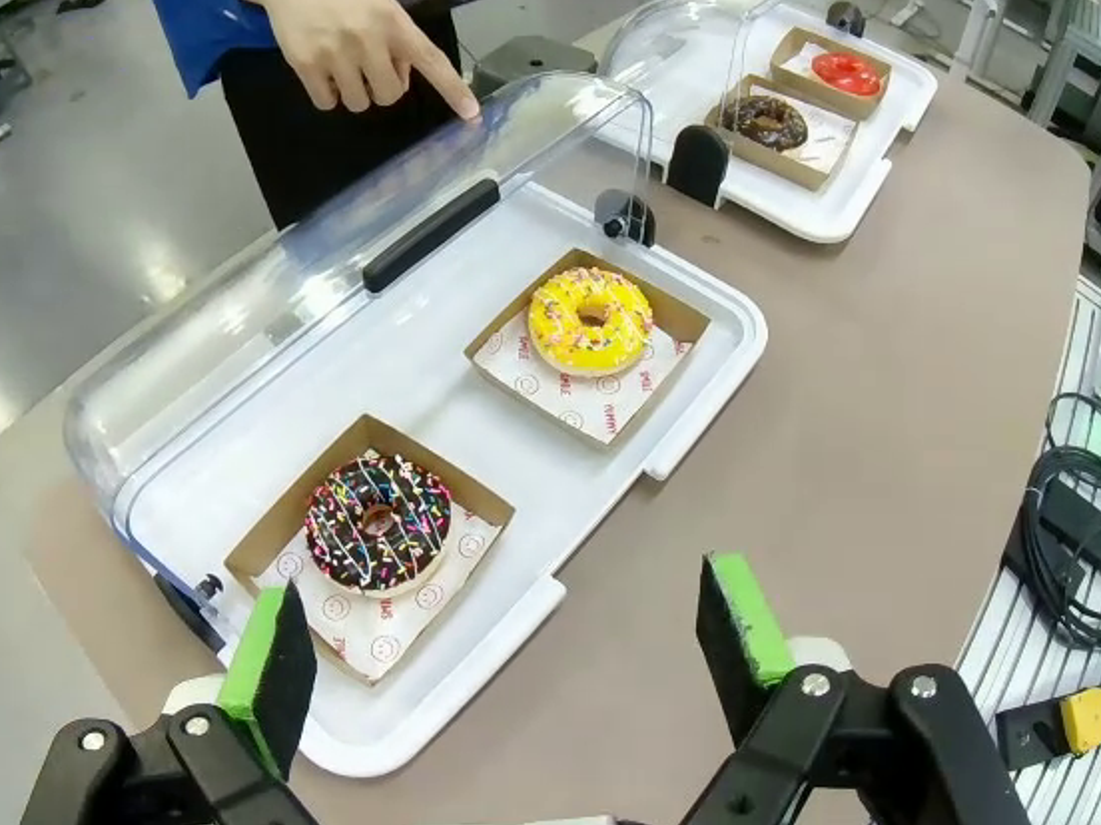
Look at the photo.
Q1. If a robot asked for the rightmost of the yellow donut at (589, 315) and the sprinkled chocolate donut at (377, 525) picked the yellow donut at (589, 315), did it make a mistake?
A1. no

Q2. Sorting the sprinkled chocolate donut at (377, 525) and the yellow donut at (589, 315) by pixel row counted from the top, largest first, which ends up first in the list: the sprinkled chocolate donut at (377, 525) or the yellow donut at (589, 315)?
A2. the sprinkled chocolate donut

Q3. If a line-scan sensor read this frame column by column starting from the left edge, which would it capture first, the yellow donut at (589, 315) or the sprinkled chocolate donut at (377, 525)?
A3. the sprinkled chocolate donut

